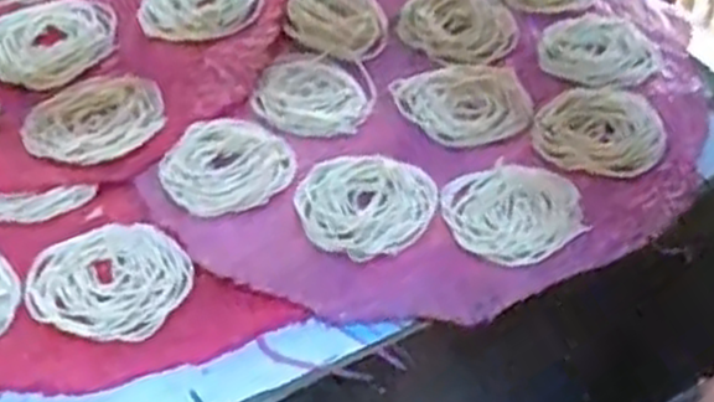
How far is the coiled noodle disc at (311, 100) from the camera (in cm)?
56.0
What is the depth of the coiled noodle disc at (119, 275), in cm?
47.3
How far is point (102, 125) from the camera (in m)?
0.54
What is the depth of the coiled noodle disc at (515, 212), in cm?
51.0
